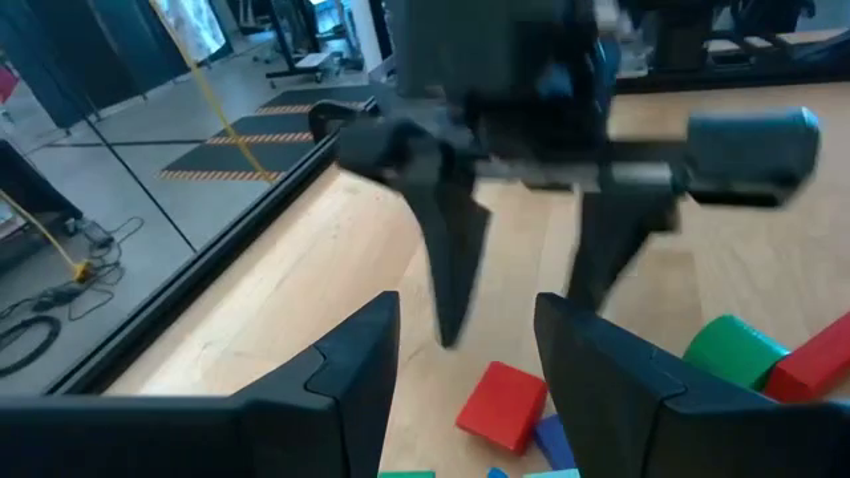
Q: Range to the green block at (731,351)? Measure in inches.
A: 8
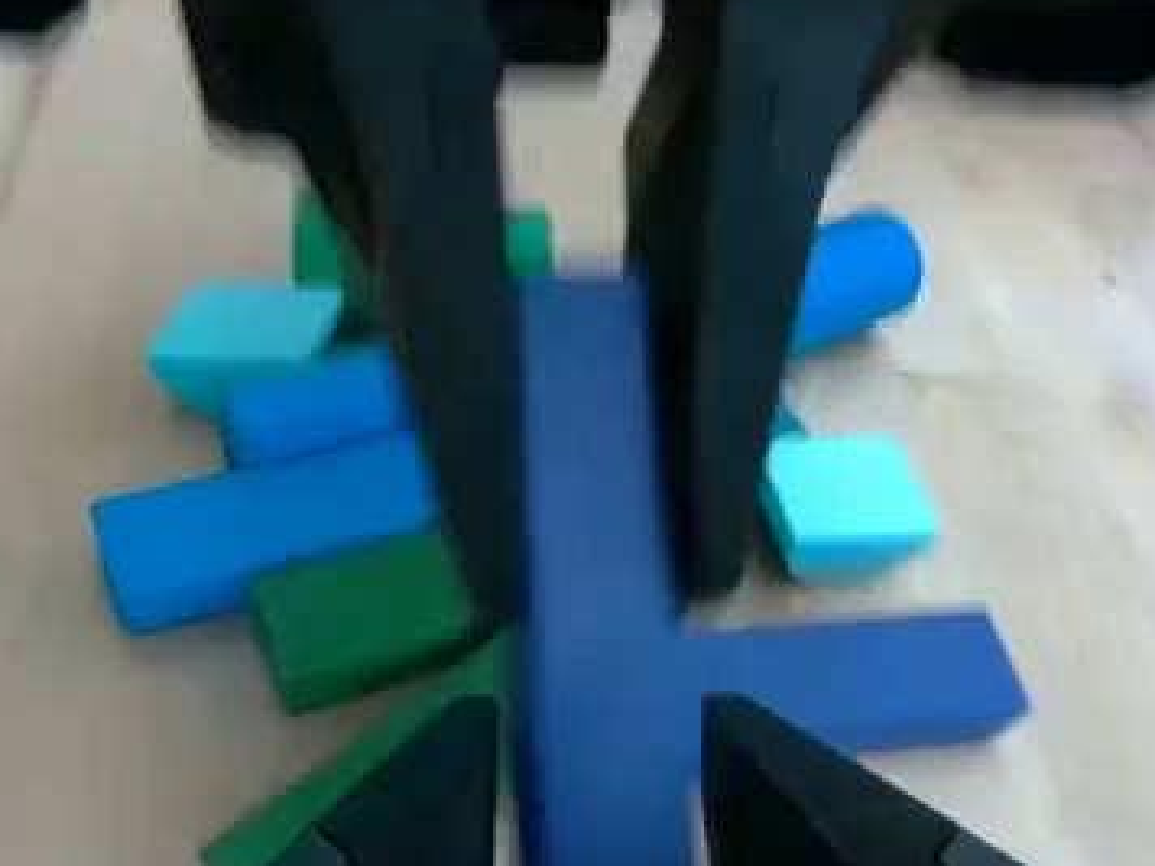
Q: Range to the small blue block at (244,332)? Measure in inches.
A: 9
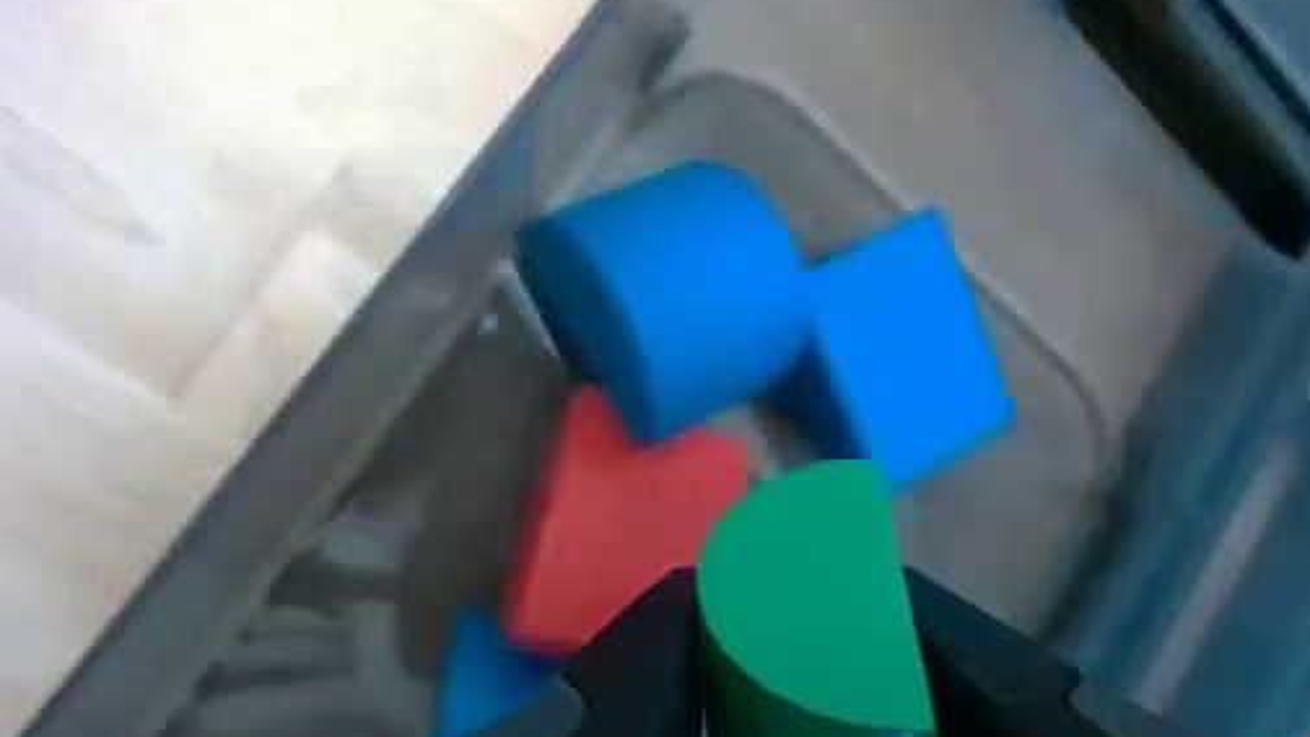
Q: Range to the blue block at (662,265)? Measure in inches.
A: 5
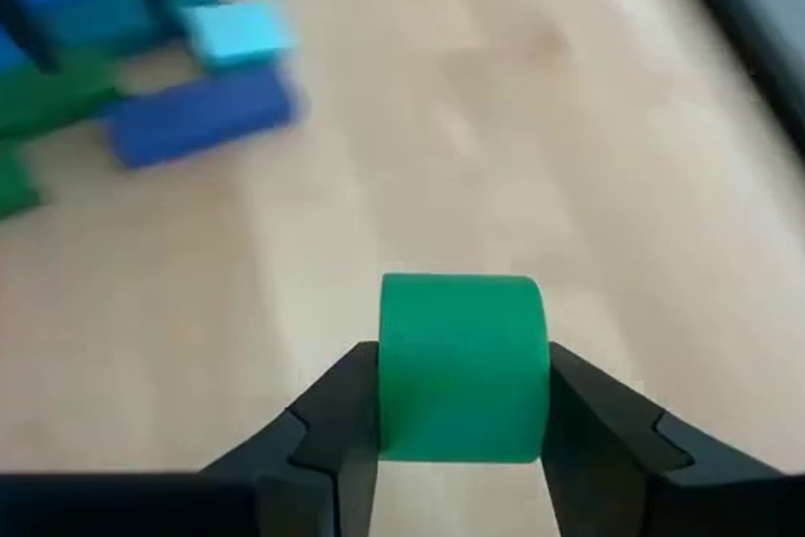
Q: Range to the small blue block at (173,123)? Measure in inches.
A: 8
